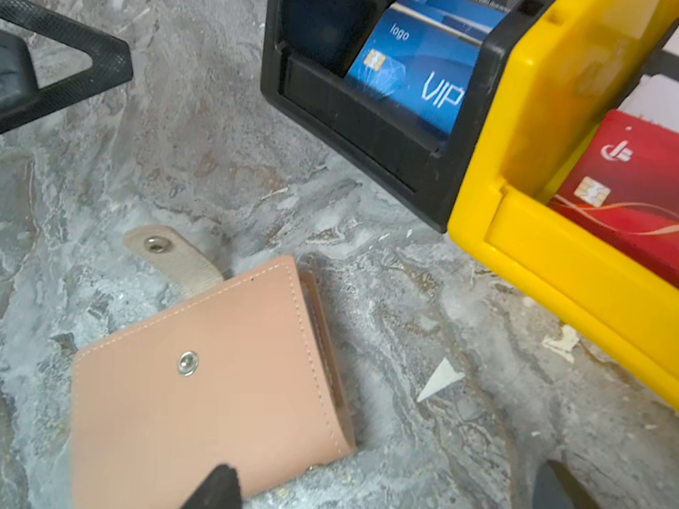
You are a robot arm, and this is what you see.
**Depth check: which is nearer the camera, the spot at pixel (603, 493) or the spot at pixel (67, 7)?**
the spot at pixel (603, 493)

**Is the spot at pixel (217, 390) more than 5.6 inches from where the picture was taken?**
yep

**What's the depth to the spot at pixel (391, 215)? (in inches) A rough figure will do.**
about 8 inches

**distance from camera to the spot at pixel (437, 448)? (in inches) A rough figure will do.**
about 7 inches

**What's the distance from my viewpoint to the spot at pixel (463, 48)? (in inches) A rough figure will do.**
about 8 inches

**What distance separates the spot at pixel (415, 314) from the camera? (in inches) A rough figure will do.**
about 8 inches

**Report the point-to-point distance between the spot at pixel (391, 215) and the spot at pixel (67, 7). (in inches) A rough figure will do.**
about 14 inches

